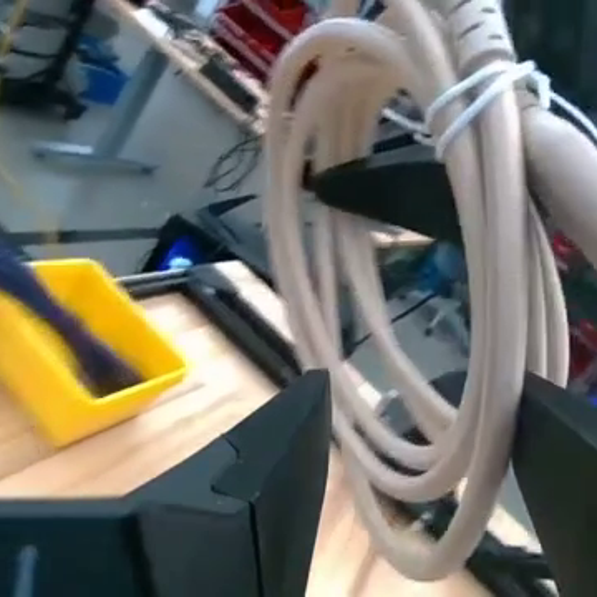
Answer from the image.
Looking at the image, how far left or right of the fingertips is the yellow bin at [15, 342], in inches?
Left by 11.2 in
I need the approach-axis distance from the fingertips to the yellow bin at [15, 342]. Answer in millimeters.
~274 mm
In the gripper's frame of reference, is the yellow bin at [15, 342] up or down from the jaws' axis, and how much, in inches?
Down by 4.4 in
